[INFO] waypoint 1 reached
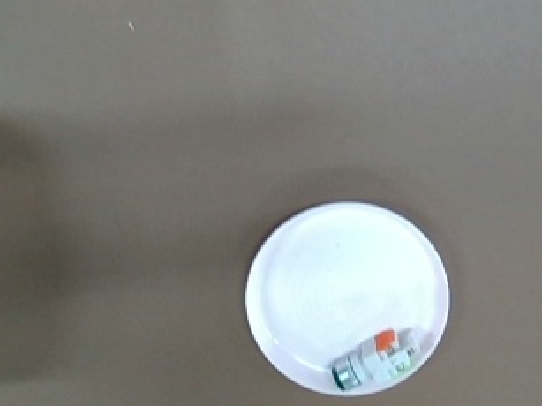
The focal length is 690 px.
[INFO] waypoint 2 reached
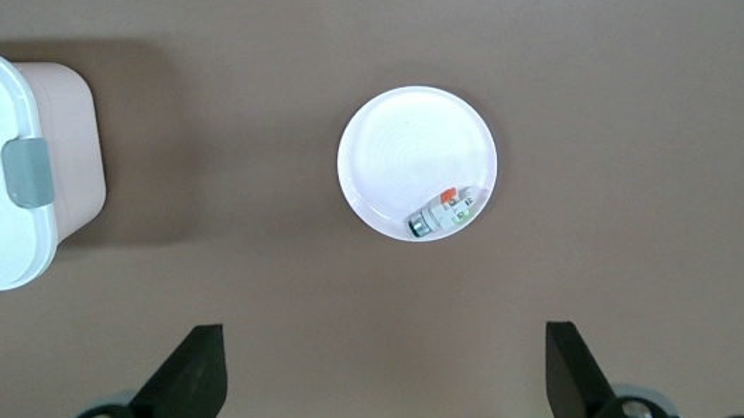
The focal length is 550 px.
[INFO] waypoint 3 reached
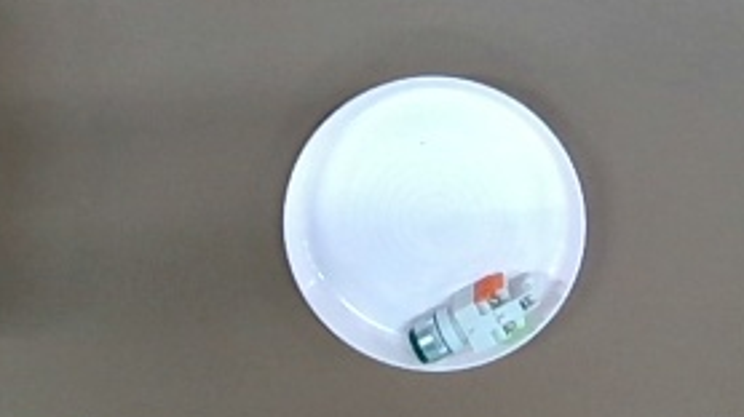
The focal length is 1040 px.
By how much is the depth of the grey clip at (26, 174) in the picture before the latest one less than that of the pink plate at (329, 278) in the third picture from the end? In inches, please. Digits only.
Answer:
5.1
